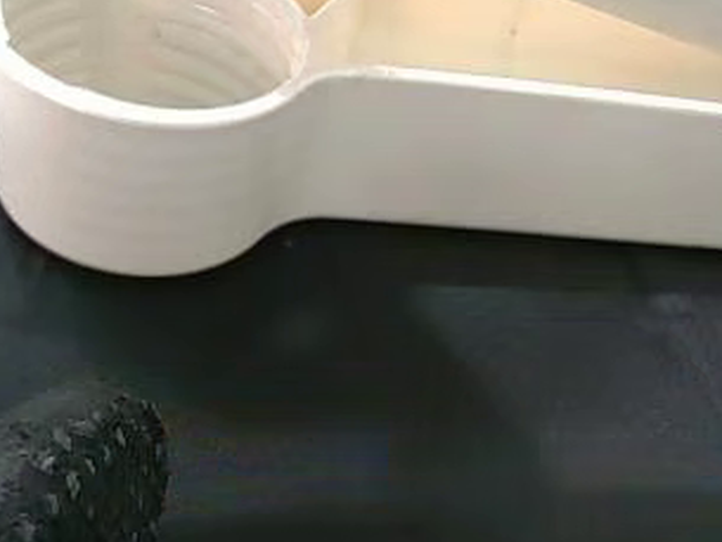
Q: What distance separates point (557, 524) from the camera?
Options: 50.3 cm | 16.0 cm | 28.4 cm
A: 16.0 cm
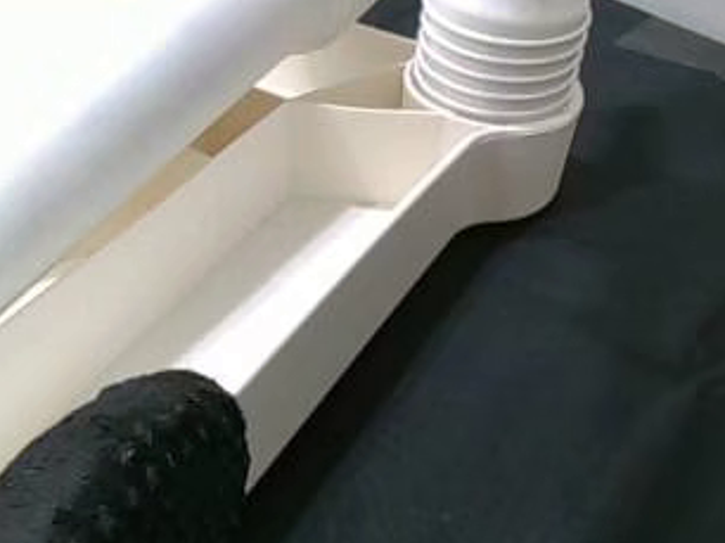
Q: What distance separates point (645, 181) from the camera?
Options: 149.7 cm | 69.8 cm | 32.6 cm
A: 32.6 cm
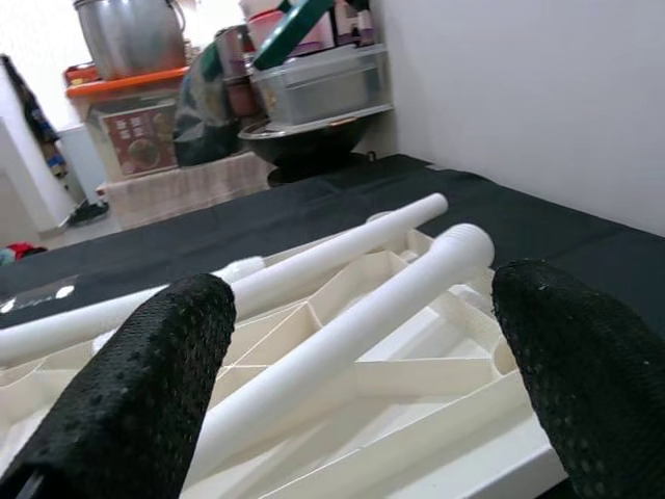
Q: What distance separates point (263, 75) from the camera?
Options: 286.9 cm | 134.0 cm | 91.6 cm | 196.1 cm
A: 91.6 cm
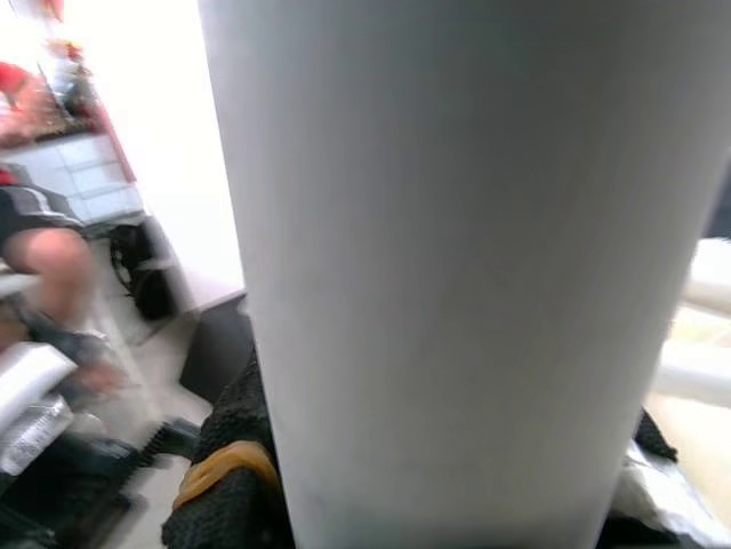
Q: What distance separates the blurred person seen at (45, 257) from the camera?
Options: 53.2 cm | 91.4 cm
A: 91.4 cm
